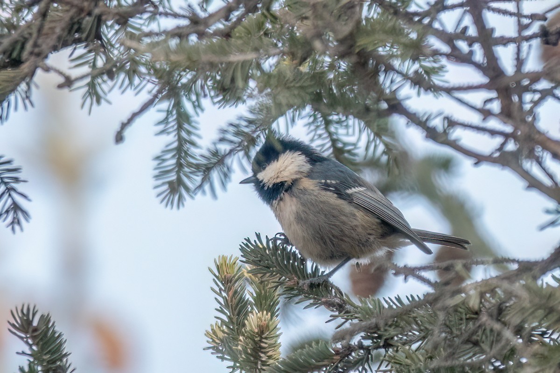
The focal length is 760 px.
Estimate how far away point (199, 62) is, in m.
0.211
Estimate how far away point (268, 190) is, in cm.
34.0
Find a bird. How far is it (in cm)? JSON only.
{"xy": [332, 207], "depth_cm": 33.3}
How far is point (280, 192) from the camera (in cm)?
33.5
